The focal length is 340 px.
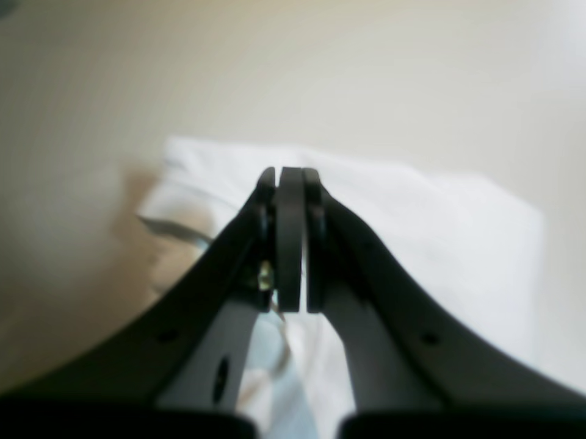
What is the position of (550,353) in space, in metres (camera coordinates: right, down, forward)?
(0.169, 0.088, 0.215)

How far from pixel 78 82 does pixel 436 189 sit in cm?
34.8

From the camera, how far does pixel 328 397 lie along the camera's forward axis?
0.213 metres

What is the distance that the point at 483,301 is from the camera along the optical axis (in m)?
0.230

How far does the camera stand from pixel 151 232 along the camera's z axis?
0.263m

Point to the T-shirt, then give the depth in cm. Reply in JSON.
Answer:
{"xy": [442, 231], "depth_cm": 25.0}

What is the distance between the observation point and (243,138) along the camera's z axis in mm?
292

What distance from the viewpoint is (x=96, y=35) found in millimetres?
351

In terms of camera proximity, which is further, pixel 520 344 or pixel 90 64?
pixel 90 64

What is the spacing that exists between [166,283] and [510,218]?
0.860ft

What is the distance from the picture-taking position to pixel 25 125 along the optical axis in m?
0.311

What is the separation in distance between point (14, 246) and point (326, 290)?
0.938 feet

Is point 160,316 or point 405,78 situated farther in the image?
point 405,78

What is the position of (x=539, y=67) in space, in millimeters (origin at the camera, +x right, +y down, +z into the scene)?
(227, -140, 302)

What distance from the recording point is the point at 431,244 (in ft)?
0.811

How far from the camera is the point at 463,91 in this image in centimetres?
29.7

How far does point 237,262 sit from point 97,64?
358mm

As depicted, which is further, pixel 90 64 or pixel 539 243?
pixel 90 64
